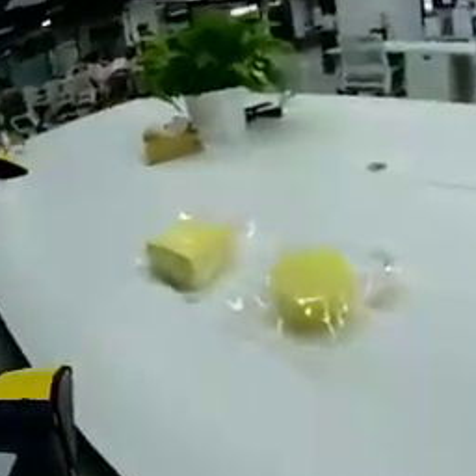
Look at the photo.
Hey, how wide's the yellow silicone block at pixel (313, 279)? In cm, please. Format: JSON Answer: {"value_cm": 7.3}
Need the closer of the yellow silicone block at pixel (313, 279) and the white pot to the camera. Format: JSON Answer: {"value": "yellow silicone block"}
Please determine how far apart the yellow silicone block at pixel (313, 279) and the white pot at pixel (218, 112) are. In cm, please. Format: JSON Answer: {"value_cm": 64.5}
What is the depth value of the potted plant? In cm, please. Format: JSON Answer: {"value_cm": 84.5}
